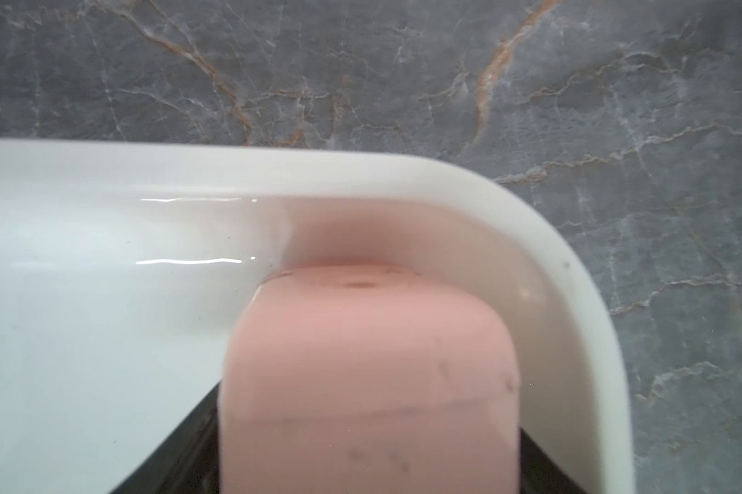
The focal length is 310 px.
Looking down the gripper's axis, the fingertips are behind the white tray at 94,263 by 29 mm.
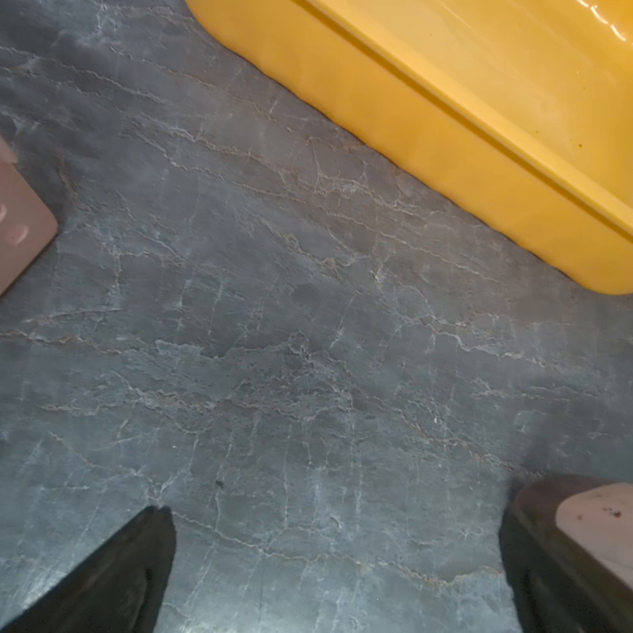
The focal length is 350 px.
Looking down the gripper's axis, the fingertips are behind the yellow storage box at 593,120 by 236 mm.
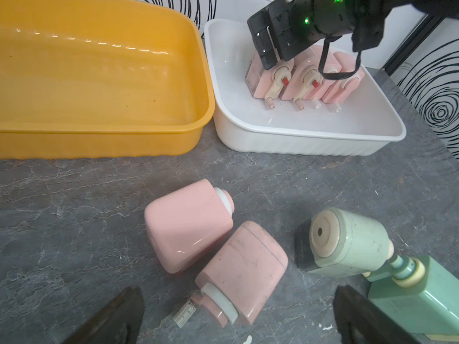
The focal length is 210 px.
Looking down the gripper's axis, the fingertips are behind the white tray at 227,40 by 397 mm.
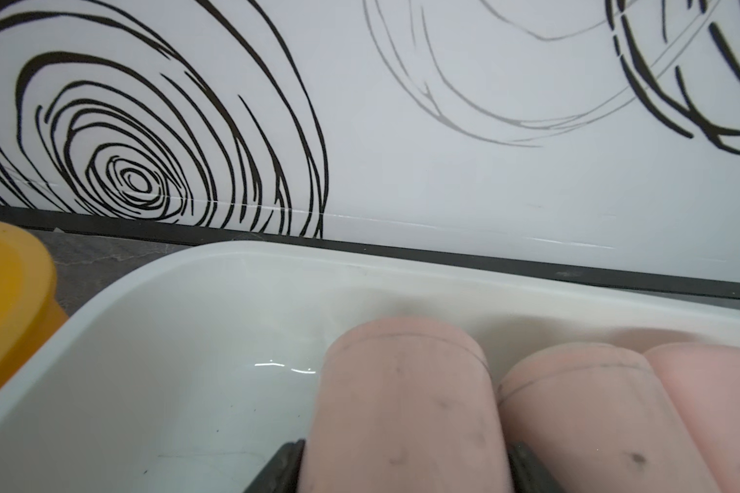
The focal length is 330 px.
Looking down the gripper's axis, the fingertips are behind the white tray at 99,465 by 13 mm.
